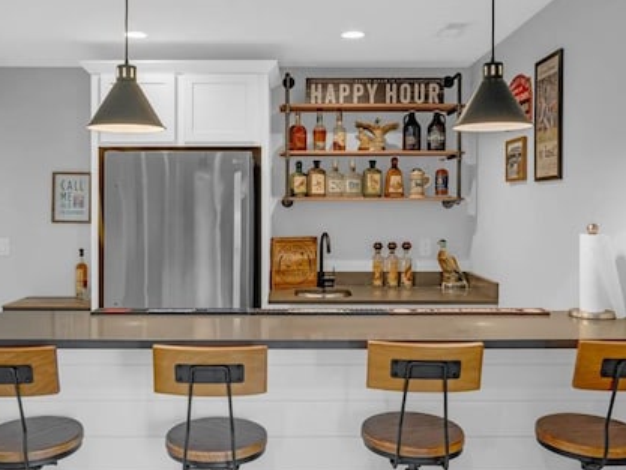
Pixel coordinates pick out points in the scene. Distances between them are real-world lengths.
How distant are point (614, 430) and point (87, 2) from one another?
113 inches

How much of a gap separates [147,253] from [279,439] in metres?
1.85

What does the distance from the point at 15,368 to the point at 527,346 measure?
165cm

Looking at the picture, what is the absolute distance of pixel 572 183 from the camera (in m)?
2.89

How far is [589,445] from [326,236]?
8.77ft

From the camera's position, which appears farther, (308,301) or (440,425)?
(308,301)

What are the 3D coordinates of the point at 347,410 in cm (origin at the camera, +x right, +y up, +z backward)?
(13, -67, -247)

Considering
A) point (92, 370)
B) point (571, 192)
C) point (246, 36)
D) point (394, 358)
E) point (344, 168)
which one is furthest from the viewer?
point (344, 168)

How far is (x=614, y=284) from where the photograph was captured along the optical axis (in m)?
2.54

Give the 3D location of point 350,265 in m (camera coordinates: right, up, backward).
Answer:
(0.27, -0.21, -4.60)

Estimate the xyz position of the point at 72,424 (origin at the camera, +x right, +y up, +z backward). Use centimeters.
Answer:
(-84, -66, -228)

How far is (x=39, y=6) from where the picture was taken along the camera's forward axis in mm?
3162

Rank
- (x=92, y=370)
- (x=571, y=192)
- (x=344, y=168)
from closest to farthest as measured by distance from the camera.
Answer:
(x=92, y=370) → (x=571, y=192) → (x=344, y=168)

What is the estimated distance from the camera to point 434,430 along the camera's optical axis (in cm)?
217

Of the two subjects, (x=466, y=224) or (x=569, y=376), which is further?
(x=466, y=224)

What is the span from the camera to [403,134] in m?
4.46

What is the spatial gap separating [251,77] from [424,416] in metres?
2.53

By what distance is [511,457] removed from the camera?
2.48 meters

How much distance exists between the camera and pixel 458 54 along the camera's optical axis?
4.12m

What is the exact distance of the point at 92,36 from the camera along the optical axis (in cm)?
372

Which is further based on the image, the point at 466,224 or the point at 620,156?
the point at 466,224

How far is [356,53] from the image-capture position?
13.4 feet

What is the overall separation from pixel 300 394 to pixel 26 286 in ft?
9.55
